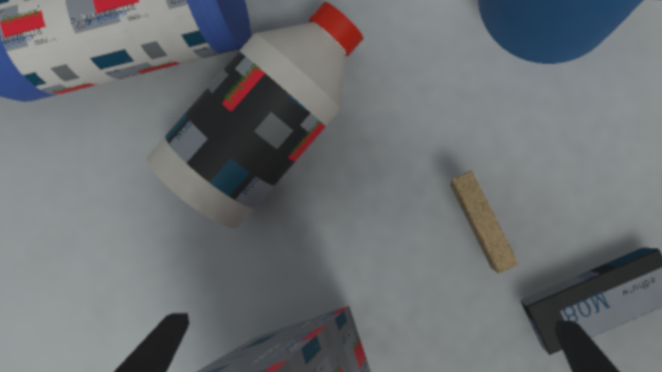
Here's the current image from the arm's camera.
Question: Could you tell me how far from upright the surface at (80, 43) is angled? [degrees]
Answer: 50

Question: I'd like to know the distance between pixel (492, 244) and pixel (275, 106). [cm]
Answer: 13

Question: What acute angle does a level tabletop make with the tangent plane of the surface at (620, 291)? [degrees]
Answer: 0

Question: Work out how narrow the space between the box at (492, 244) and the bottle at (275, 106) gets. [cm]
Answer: 7

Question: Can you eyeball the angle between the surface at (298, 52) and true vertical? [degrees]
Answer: 53

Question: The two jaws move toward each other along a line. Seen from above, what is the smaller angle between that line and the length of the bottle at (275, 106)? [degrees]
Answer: 50

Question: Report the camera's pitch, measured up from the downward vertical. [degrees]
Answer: 12

